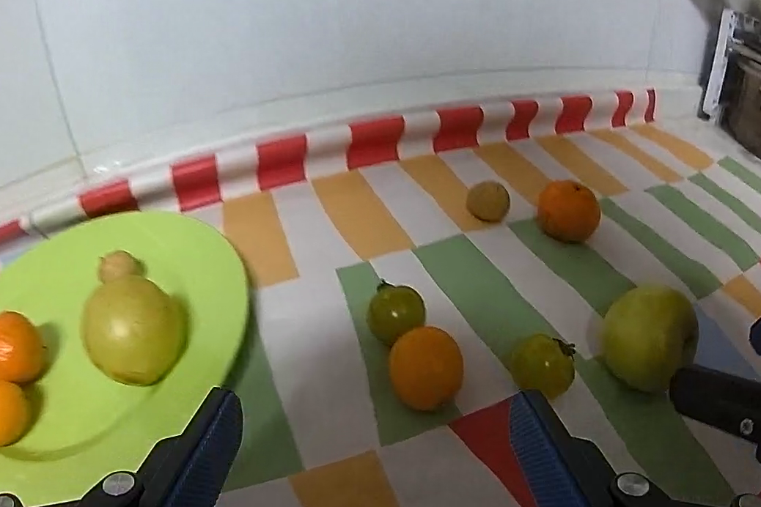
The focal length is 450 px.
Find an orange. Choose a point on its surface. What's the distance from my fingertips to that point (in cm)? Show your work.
Where the fingertips would meet: pixel (374, 395), depth ≈ 13.1 cm
Orange: pixel (427, 357), depth ≈ 17.8 cm
Forward = object depth - fingertip depth = 17.8 - 13.1 = 4.7 cm
Right of the fingertips ≈ 2.1 cm
Down from the fingertips ≈ -0.3 cm
Straight-line distance = √(forward² + right² + down²) = √(4.7² + 2.1² + (-0.3)²) = 5.2 cm
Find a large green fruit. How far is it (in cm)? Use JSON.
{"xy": [651, 327], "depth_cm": 16.4}
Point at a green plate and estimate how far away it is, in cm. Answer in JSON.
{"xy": [97, 426], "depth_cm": 17.4}
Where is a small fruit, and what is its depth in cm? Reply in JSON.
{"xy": [565, 212], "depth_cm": 25.9}
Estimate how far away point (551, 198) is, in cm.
26.5
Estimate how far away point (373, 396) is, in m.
0.195
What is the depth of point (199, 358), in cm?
19.4
